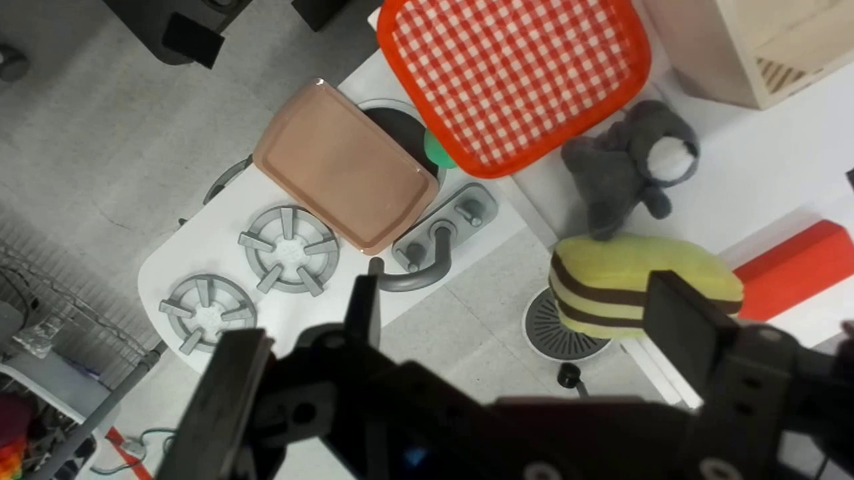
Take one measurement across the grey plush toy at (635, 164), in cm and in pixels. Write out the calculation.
True size ≈ 4.9 cm
Endpoints: (619, 121), (655, 217)
Apparent size = √((655 − 619)² + (217 − 121)²) = 103 px
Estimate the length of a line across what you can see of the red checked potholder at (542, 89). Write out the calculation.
True size ≈ 11.3 cm
Endpoints: (405, 89), (640, 89)
Apparent size = 640 − 405 = 235 px
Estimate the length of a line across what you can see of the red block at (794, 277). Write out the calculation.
True size ≈ 3.2 cm
Endpoints: (777, 245), (806, 299)
Apparent size = √((806 − 777)² + (299 − 245)²) = 61 px
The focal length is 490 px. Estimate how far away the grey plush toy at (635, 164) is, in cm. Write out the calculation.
Distance = focal length × true size ÷ apparent size = 490 × 4.9 ÷ 103 = 23.3 cm
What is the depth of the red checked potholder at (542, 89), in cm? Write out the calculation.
Distance = focal length × true size ÷ apparent size = 490 × 11.3 ÷ 235 = 23.6 cm
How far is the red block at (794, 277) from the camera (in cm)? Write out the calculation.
Distance = focal length × true size ÷ apparent size = 490 × 3.2 ÷ 61 = 25.7 cm
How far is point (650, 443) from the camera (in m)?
0.09
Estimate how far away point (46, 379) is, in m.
1.06
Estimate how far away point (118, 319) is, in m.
1.26
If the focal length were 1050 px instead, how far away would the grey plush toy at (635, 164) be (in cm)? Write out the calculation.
Distance = focal length × true size ÷ apparent size = 1050 × 4.9 ÷ 103 = 50.0 cm
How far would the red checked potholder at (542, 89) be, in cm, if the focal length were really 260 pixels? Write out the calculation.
Distance = focal length × true size ÷ apparent size = 260 × 11.3 ÷ 235 = 12.5 cm
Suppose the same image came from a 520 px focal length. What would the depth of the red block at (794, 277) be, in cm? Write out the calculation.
Distance = focal length × true size ÷ apparent size = 520 × 3.2 ÷ 61 = 27.3 cm
